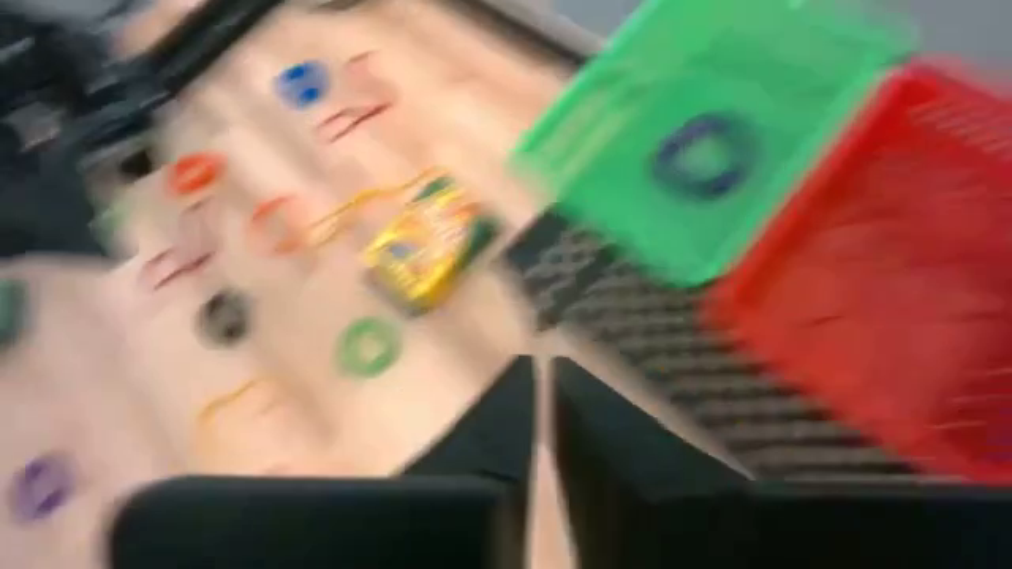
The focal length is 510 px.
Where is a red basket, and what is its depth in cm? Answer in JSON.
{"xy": [862, 299], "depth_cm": 24.5}
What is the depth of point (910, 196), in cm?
25.4
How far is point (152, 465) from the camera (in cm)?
45.0
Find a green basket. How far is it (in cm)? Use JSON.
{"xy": [690, 125], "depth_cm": 29.7}
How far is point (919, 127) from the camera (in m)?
0.238
